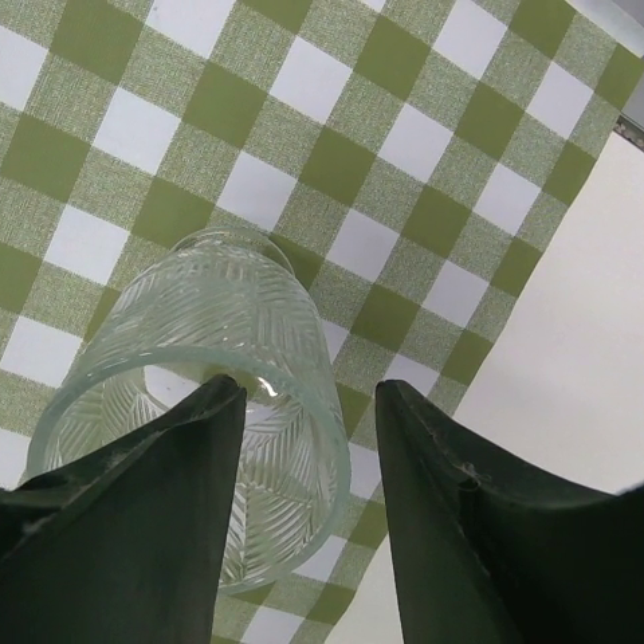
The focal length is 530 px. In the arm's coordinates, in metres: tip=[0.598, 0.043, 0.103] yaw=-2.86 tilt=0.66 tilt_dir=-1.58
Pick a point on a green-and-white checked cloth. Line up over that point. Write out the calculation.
Green-and-white checked cloth: at (411, 144)
Going straight down, the gripper lands at: (308, 384)
Error right in the image: about 0.060 m
Error up in the image: about 0.072 m
Image right, in the arm's axes = (cos(yaw), sin(yaw)) = (cos(-2.86), sin(-2.86)) = (-0.961, -0.278)
Image up, in the arm's axes = (-sin(yaw), cos(yaw)) = (0.278, -0.961)
Move = error right * image right + error up * image up = 0.060 * (-0.961, -0.278) + 0.072 * (0.278, -0.961) = (-0.038, -0.086) m
New position = tip + move = (0.598, 0.043) + (-0.038, -0.086) = (0.560, -0.043) m
Length of the move = sqrt((-0.038)^2 + (-0.086)^2) = 0.094 m
Already lined up (within 0.02 m)? 0.094 >= 0.02, so no
